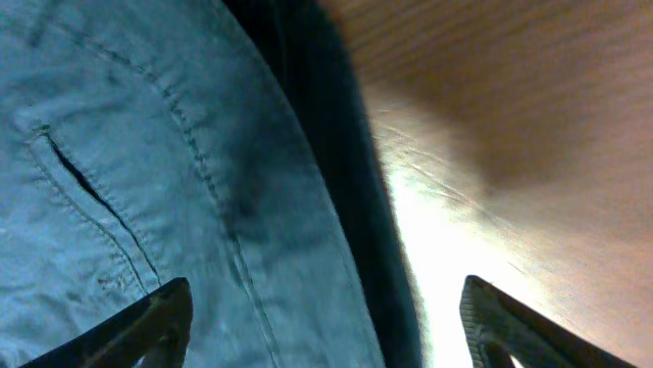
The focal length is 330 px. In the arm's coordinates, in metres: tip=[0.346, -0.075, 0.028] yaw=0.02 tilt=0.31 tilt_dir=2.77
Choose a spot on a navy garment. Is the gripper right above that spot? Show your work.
Navy garment: pixel (189, 170)
Going straight down, the gripper lands at: (352, 241)
Gap right in the image ~ -0.069 m
Gap up in the image ~ 0.024 m
Image right, in the arm's axes = (cos(yaw), sin(yaw)) = (cos(0.02), sin(0.02)) = (1.000, 0.020)
Image up, in the arm's axes = (-sin(yaw), cos(yaw)) = (-0.020, 1.000)
Move = gap right * image right + gap up * image up = -0.069 * (1.000, 0.020) + 0.024 * (-0.020, 1.000) = (-0.069, 0.023) m
Target = tip + move = (0.346, -0.075) + (-0.069, 0.023) = (0.277, -0.052) m
Distance to move = sqrt((-0.069)**2 + 0.023**2) = 0.073 m
Lined up (within 0.02 m)? 0.073 >= 0.02, so no
